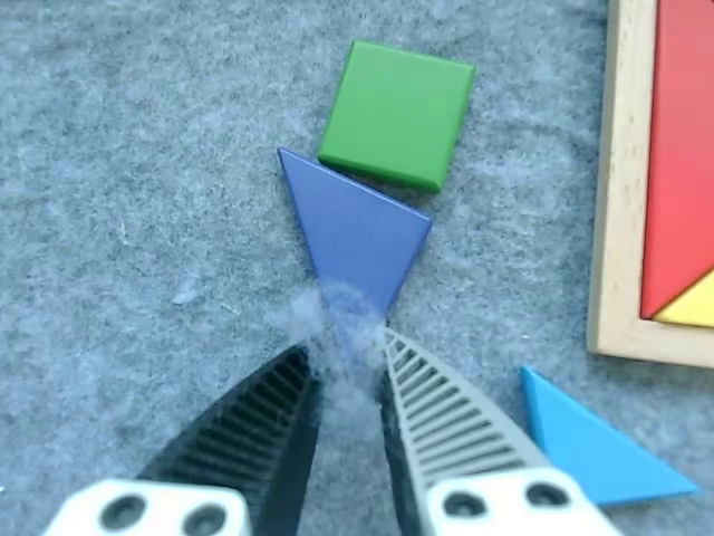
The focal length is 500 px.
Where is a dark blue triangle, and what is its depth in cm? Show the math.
Position in the image: (357, 230)
Edge pixels: (314, 269), (357, 183)
Span in the image = sqrt((357 - 314)^2 + (269 - 183)^2) = 96 px
Physical span: about 2.5 cm
Distance = focal length * physical span / span in the image = 500 * 2.5 / 96 = 13.0 cm
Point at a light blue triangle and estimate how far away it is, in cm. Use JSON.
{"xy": [592, 446], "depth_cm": 11.7}
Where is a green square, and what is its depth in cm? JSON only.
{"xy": [395, 112], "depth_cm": 13.3}
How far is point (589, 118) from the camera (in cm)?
13.7
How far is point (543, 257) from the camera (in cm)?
13.4
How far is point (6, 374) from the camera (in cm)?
14.3
